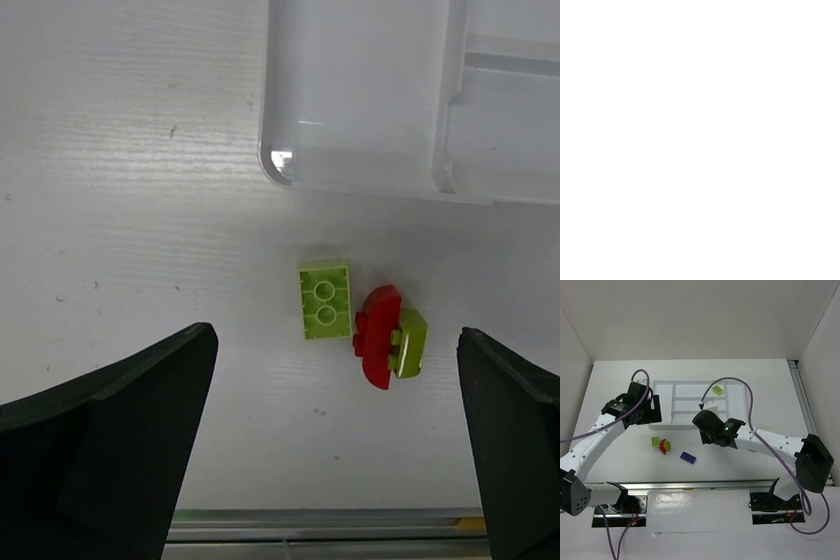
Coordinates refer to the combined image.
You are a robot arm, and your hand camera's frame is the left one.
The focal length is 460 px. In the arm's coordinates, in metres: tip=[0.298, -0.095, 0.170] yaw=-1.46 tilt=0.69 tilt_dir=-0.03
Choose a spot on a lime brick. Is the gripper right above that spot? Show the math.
Lime brick: pixel (324, 299)
Spot straight below the gripper: (315, 266)
Offset right in the image ~ 0.006 m
Offset up in the image ~ -0.021 m
Image right, in the arm's axes = (cos(yaw), sin(yaw)) = (cos(-1.46), sin(-1.46)) = (0.111, -0.994)
Image up, in the arm's axes = (-sin(yaw), cos(yaw)) = (0.994, 0.111)
Move = offset right * image right + offset up * image up = 0.006 * (0.111, -0.994) + (-0.021) * (0.994, 0.111) = (-0.020, -0.008) m
New position = tip + move = (0.298, -0.095) + (-0.020, -0.008) = (0.278, -0.103) m
Length of the move = sqrt((-0.020)**2 + (-0.008)**2) = 0.022 m
Lined up (within 0.02 m)? 0.022 >= 0.02, so no
